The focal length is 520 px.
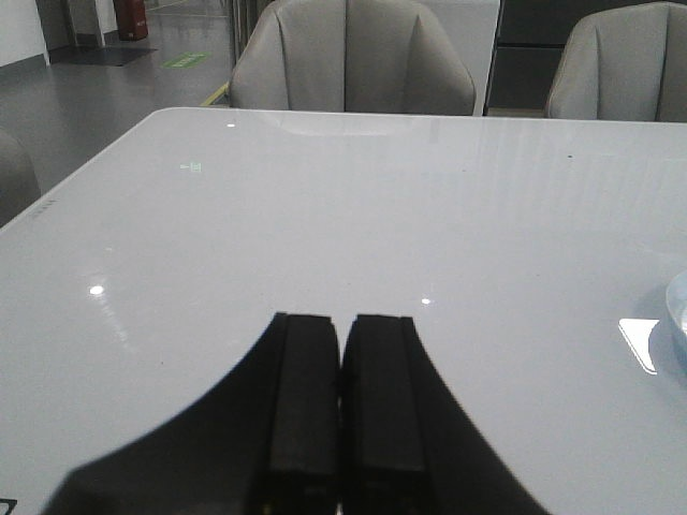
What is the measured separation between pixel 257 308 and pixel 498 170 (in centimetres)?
39.3

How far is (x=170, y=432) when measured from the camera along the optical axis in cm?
7.3

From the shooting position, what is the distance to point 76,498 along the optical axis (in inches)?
2.33

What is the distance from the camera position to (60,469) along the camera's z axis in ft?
0.90

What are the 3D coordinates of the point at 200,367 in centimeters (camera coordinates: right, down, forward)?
(-9.4, 8.7, 34.3)

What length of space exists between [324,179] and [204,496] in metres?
0.57

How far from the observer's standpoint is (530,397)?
326 mm

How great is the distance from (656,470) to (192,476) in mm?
300

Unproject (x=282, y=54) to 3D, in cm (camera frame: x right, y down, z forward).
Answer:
(-12.4, -36.1, 106.3)

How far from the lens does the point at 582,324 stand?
0.39m

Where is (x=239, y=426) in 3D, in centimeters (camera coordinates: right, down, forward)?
(-1.5, 2.8, 7.6)

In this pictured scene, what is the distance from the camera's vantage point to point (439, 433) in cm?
7.9

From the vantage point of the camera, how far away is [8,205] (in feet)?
2.21

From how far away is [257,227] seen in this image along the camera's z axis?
20.25 inches

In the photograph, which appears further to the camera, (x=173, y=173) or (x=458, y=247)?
(x=173, y=173)

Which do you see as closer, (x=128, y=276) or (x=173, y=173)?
(x=128, y=276)

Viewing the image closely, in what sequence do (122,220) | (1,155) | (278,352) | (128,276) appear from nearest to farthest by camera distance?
(278,352)
(128,276)
(122,220)
(1,155)

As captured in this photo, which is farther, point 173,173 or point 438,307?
point 173,173

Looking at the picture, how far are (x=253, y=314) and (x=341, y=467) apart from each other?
12.74 inches

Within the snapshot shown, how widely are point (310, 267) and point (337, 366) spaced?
0.36 m

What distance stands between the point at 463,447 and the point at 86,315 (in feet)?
1.23

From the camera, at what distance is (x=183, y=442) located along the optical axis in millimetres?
71

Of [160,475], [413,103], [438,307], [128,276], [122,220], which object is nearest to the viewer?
[160,475]
